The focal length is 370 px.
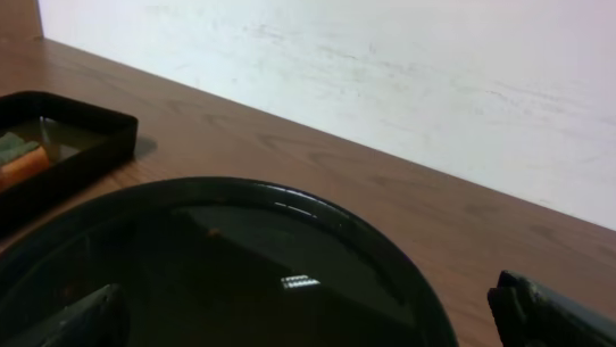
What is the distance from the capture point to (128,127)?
1.489 ft

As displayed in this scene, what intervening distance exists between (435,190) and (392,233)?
153 millimetres

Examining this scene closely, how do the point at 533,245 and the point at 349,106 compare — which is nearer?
the point at 533,245

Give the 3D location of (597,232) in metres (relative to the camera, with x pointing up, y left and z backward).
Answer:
(-0.083, -0.408, -0.525)

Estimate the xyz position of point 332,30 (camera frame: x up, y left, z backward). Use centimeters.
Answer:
(23.1, -3.9, -59.4)

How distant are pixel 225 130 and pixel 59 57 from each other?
0.48 meters

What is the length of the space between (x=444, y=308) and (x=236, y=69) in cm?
54.5

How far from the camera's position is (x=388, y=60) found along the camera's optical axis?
57.6 cm

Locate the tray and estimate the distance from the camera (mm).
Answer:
(304, 310), 311 mm

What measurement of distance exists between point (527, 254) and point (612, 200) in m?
0.19

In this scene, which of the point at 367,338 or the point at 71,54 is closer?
the point at 367,338

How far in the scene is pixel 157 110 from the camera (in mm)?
622

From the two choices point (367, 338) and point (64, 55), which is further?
point (64, 55)

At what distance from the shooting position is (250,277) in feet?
1.09

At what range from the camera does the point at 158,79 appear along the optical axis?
0.76 meters

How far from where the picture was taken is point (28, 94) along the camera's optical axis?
494 mm

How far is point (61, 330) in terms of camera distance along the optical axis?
7.2cm

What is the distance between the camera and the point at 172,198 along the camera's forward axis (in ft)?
1.31
